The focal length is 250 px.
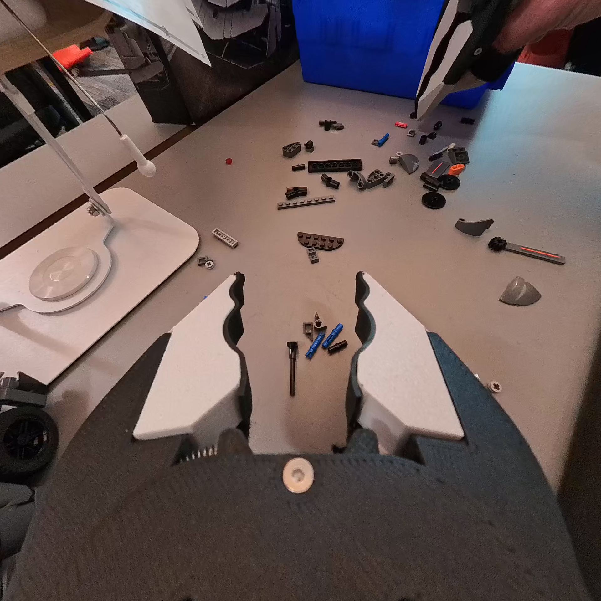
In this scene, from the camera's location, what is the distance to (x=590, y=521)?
5.32 inches

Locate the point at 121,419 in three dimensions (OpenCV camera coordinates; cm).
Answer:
(-4.5, 3.0, 6.3)

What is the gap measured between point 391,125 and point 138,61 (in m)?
0.332

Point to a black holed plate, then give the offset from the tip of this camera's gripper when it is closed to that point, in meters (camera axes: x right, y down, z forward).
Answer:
[335,165], offset (0.041, -0.146, 0.149)

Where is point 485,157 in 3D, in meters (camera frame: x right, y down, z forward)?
(0.219, -0.169, 0.298)

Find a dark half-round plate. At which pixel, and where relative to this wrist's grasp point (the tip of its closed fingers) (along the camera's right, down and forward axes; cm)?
[320,241], offset (2.0, -4.3, 9.9)

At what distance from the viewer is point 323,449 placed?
0.171 meters

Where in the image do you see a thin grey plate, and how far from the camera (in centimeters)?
(305,202), 27.8 centimeters

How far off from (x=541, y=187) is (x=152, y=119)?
0.525m

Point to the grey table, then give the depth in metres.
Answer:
(406, 276), 0.230 metres

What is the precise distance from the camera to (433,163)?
29.4 cm

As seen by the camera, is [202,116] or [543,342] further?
[202,116]

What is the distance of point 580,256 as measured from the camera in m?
0.226

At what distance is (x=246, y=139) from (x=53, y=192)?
0.256 metres

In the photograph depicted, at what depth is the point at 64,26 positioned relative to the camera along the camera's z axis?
139 millimetres

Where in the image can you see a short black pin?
[337, 346]

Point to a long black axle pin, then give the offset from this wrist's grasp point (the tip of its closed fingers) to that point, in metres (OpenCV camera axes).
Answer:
[292,367], offset (-0.006, 0.067, 0.041)

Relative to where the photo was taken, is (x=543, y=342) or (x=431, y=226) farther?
(x=431, y=226)

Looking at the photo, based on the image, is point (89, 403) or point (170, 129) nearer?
point (89, 403)

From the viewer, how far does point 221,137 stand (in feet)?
1.165

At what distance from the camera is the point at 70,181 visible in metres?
0.329

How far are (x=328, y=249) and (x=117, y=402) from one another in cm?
21.1

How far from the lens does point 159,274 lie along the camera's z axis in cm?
24.5
